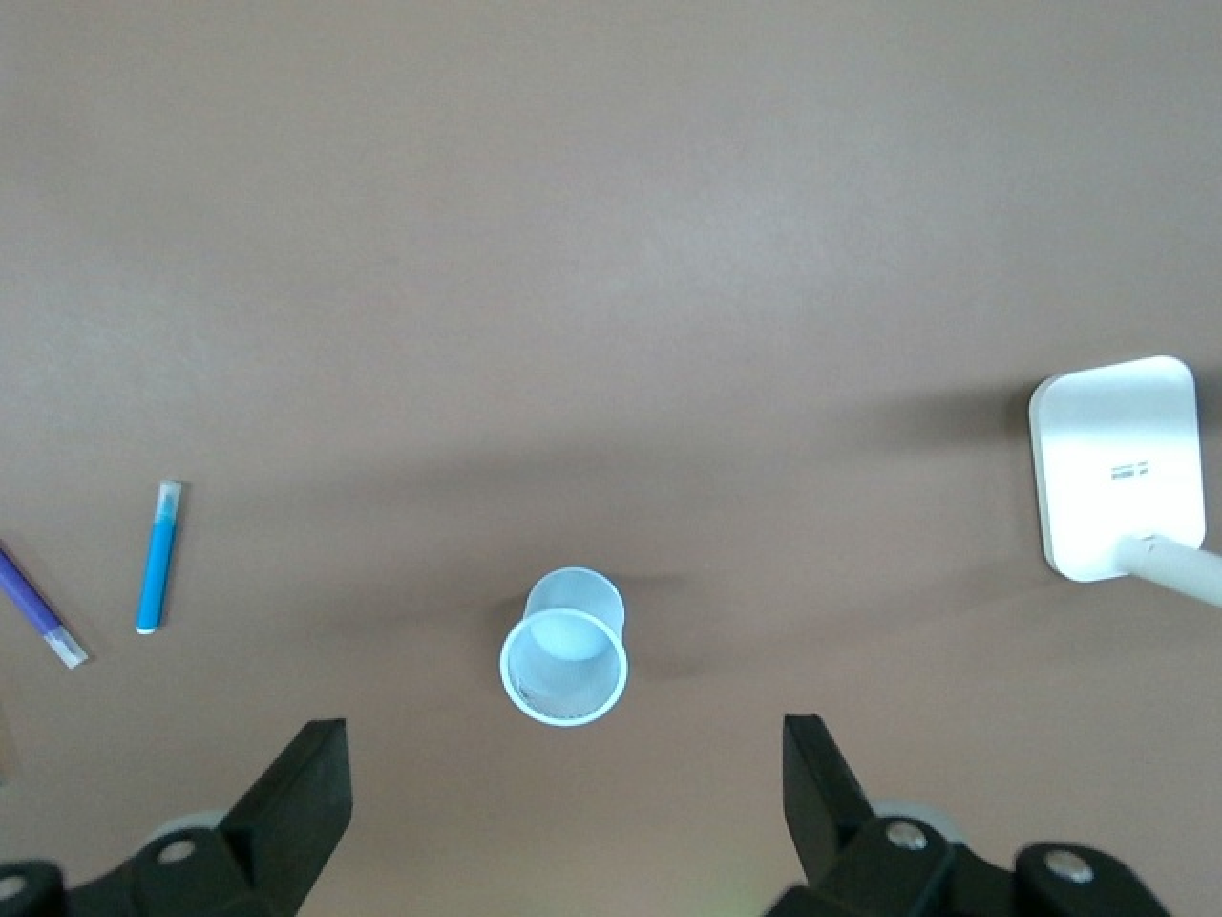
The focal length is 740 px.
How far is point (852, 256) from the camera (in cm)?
55.9
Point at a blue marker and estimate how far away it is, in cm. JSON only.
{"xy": [157, 554], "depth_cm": 60.2}
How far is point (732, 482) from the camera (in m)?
0.593
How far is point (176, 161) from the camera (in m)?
0.561
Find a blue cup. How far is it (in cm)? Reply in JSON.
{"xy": [566, 652], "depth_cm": 60.9}
